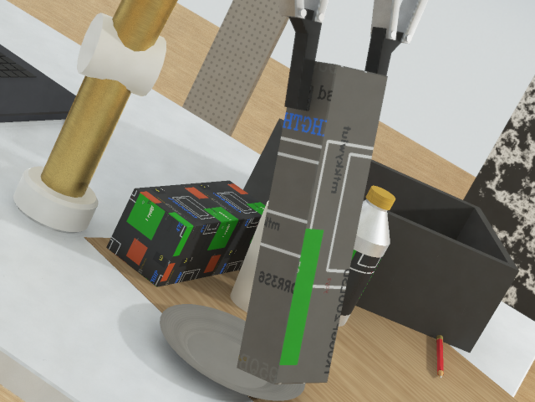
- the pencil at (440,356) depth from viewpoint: 1.40m.
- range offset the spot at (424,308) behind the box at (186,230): 0.24m.
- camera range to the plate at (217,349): 1.16m.
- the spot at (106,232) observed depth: 1.30m.
